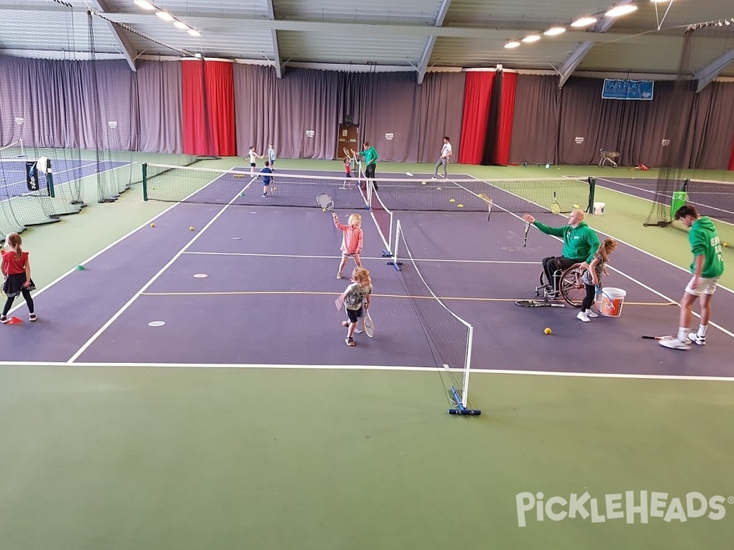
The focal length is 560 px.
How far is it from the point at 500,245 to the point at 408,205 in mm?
5447

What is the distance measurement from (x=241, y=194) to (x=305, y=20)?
29.2 feet

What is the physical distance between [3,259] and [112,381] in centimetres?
265

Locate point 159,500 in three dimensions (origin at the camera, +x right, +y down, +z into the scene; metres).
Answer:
(-1.54, 1.68, 4.09)

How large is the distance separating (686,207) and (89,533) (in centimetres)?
708

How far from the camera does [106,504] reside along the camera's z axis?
158 inches

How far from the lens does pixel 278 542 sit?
375cm

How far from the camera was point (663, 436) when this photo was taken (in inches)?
211

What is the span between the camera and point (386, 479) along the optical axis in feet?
14.7

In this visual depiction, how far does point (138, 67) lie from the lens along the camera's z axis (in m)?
29.2

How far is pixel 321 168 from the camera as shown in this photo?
26.8 metres

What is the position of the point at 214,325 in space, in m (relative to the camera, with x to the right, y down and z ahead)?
(-2.05, 0.68, 7.44)

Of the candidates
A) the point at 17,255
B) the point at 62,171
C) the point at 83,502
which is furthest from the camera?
the point at 62,171

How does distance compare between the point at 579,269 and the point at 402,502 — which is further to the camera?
the point at 579,269

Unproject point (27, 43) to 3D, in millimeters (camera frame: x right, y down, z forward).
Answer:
(-17245, -11770, 27764)

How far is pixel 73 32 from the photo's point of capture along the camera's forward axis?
25.1 m

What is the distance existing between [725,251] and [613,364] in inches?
329

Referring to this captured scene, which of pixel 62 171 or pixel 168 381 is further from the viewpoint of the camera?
pixel 62 171

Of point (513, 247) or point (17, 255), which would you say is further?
point (513, 247)

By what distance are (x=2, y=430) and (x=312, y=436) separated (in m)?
2.76

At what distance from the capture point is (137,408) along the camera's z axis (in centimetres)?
531

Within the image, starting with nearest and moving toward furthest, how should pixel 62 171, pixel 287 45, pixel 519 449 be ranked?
pixel 519 449 < pixel 62 171 < pixel 287 45

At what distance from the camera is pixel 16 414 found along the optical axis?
5.11 m
